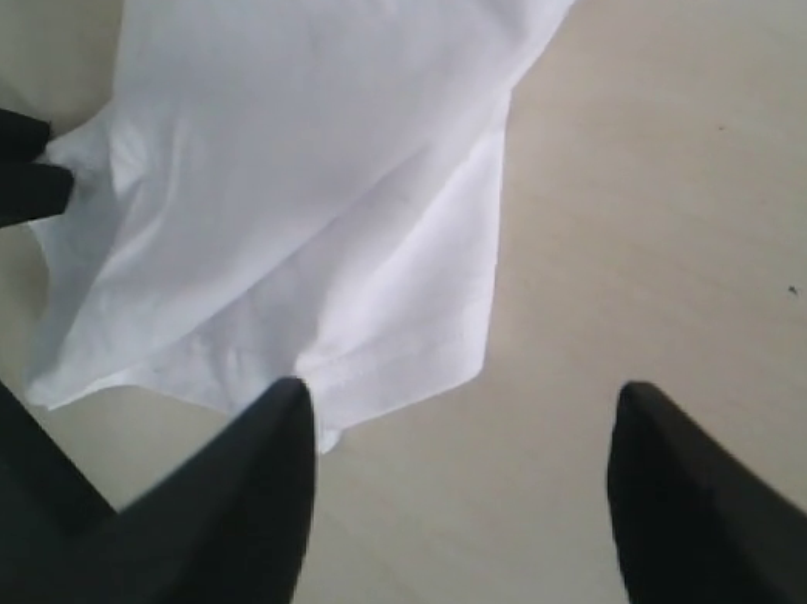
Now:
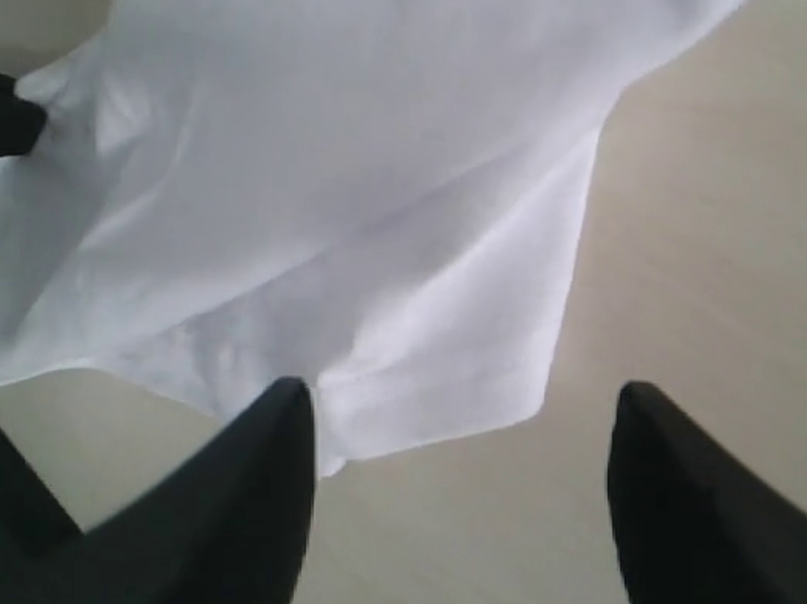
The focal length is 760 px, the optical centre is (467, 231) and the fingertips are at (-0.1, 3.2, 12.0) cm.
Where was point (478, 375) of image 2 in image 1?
[425, 347]
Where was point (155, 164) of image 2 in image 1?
[157, 196]
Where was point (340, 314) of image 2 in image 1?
[309, 307]
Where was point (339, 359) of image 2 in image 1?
[309, 344]
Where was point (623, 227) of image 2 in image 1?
[532, 213]
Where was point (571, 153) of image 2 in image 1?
[472, 153]
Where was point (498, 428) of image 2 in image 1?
[447, 390]
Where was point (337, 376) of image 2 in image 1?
[312, 360]
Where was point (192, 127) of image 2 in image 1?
[181, 157]
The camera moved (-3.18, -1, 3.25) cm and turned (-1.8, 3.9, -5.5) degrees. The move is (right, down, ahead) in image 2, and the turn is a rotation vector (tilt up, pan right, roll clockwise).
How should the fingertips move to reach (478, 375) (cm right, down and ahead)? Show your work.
Match in image 1: (425, 347)
Lens distortion: small
Corrected for the turn = (425, 347) rotated by (1.8, -3.9, 5.5) degrees = (363, 316)
Disparity in x = 363 - 478 = -115 px
Pixels from centre = 363 - 467 = -104 px
Depth = (focal length · move right - pixels from centre · move ahead) / disparity = (760 · (-3.18) - (-104) · 3.25) / (-115) = (-2416.8 - (-338)) / (-115) = -2078.8 / (-115) = 18.1 cm
Right of the camera = (x - centre x) · depth / focal length = (478 - 467) · 18.1 / 760 = 0.3 cm
Down from the camera = (y - centre y) · depth / focal length = (375 - 231) · 18.1 / 760 = 3.4 cm
Offset = (right, down, depth) - fingertips = (0.3, 3.4, 18.1) - (-0.1, 3.2, 12.0) = (0.4, 0.2, 6.1) cm
Between the fingers? no
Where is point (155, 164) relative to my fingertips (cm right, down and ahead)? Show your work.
Match in image 1: (157, 196)
Lens distortion: small
Corrected for the turn = (157, 196) rotated by (1.8, -3.9, 5.5) degrees = (100, 137)
Disparity in x = 100 - 155 = -55 px
Pixels from centre = 100 - 467 = -367 px
Depth = (focal length · move right - pixels from centre · move ahead) / disparity = (760 · (-3.18) - (-367) · 3.25) / (-55) = (-2416.8 - (-1192.75)) / (-55) = -1224.05 / (-55) = 22.3 cm
Right of the camera = (x - centre x) · depth / focal length = (155 - 467) · 22.3 / 760 = -9.2 cm
Down from the camera = (y - centre y) · depth / focal length = (164 - 231) · 22.3 / 760 = -2.0 cm
Offset = (right, down, depth) - fingertips = (-9.2, -2.0, 22.3) - (-0.1, 3.2, 12.0) = (-9.1, -5.2, 10.3) cm
Between the fingers? no
